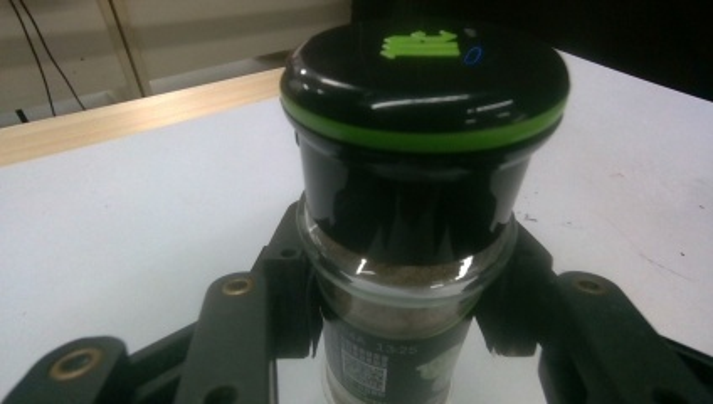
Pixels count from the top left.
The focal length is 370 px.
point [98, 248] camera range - 19.2 centimeters
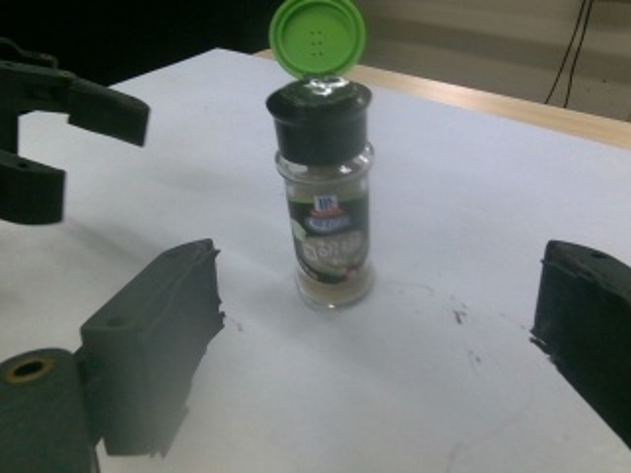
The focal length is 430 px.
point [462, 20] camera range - 135.0 centimeters
